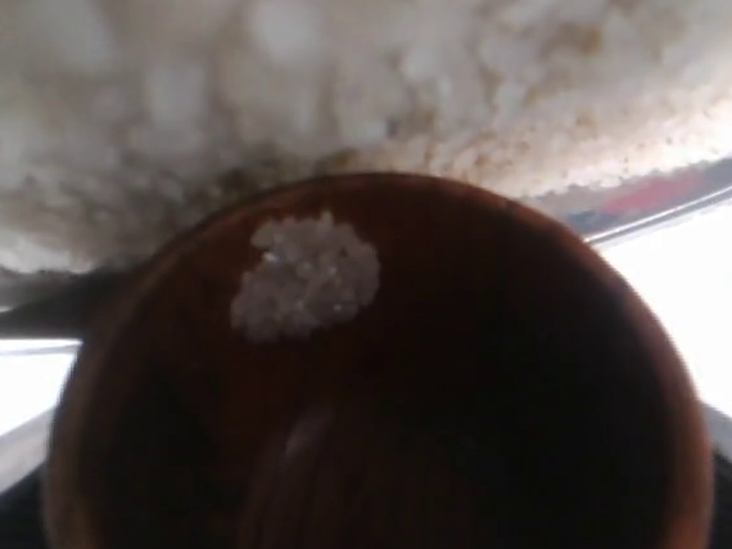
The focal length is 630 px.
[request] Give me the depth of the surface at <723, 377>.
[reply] 46.9 centimeters
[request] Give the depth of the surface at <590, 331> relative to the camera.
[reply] 8.5 centimeters
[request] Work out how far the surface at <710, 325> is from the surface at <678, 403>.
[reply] 45.7 centimeters
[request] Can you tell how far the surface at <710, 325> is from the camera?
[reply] 47.4 centimeters
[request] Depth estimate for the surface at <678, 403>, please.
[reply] 7.4 centimeters
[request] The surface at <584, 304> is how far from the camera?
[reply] 8.5 centimeters
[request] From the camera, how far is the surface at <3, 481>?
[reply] 7.0 centimeters
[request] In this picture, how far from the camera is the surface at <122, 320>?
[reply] 8.0 centimeters
